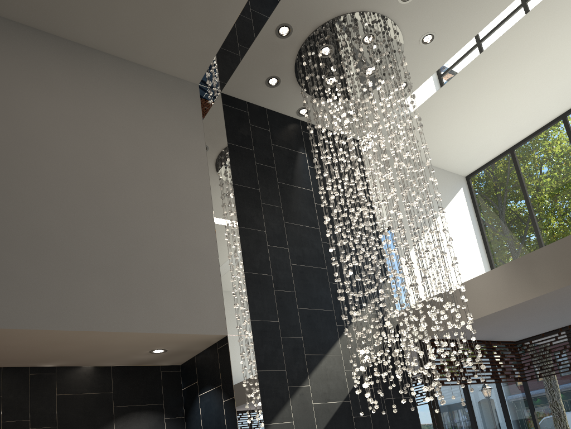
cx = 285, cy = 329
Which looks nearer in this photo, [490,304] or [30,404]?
[30,404]

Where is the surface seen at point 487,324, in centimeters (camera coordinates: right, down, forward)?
(262, -8, 624)

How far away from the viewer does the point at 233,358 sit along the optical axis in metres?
4.91

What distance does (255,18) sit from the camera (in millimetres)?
5035

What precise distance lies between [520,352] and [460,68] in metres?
4.34

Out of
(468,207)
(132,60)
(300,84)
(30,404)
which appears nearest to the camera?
(30,404)

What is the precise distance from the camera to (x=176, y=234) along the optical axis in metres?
4.98

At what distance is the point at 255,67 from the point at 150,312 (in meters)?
3.24

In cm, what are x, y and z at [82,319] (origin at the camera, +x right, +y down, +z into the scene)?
(-177, -10, 419)

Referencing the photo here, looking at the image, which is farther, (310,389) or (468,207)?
(468,207)

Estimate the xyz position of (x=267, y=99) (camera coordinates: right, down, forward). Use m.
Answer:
(-0.23, -2.96, 6.18)

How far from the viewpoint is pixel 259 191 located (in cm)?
580

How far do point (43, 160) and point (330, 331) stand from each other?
11.3 feet

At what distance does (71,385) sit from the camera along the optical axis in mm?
5199

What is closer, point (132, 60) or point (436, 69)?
point (132, 60)

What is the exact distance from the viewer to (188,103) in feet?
18.4

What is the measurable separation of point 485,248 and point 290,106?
13.9ft

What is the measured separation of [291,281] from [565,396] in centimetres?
468

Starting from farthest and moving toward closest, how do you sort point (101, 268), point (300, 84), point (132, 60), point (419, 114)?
point (419, 114), point (300, 84), point (132, 60), point (101, 268)

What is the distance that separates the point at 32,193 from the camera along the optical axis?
427 cm

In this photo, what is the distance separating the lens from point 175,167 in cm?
523

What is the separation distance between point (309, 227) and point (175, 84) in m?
2.27

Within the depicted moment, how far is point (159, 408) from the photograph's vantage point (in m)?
5.66
